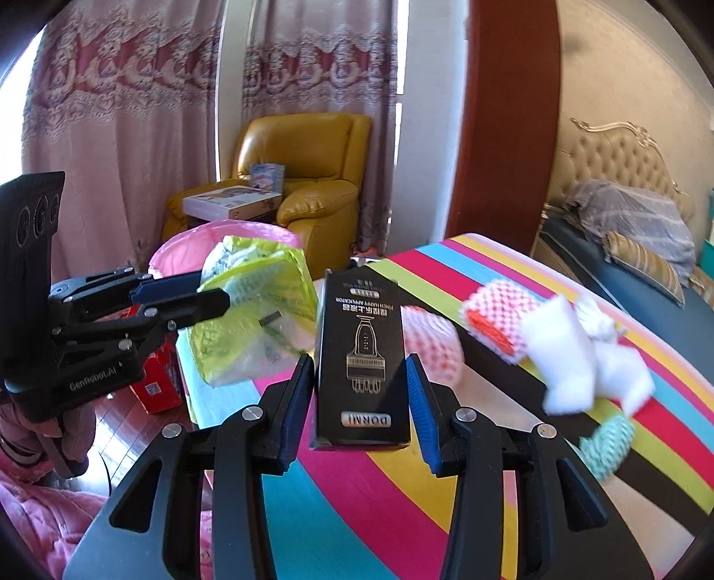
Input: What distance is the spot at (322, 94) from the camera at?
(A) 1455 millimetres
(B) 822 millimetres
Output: A
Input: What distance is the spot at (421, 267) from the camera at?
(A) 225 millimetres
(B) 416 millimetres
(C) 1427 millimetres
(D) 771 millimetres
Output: B
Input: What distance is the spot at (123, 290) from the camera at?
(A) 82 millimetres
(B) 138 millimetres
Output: B
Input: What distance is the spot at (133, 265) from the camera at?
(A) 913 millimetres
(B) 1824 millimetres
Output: A
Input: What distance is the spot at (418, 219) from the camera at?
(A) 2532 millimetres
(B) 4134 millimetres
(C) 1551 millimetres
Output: C
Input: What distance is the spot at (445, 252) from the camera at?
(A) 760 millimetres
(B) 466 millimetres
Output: B
